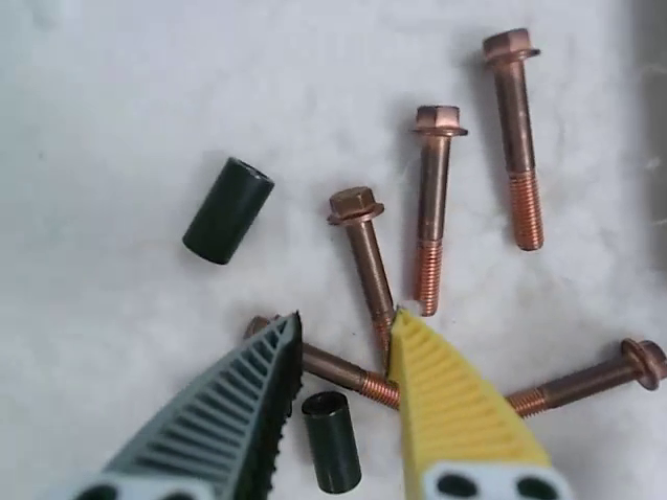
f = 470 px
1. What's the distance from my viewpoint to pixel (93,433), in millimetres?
~191 mm
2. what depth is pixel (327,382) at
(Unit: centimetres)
~18.7 cm
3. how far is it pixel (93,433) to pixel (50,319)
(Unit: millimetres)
~49 mm
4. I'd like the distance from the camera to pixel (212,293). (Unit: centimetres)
~18.2 cm
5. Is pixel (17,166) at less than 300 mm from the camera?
yep
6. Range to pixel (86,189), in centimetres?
~17.5 cm
